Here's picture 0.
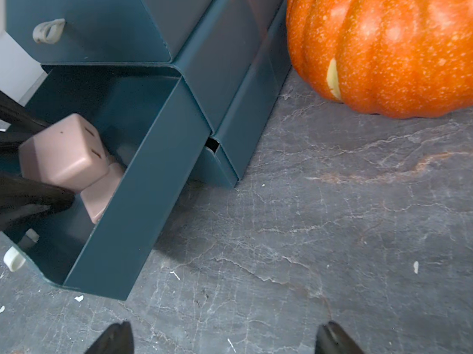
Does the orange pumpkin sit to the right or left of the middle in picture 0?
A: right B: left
A
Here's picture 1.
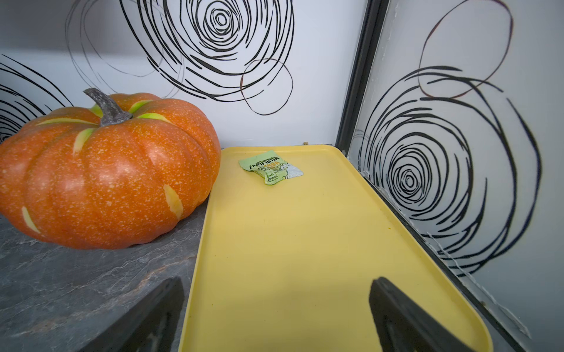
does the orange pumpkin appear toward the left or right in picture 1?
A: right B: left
B
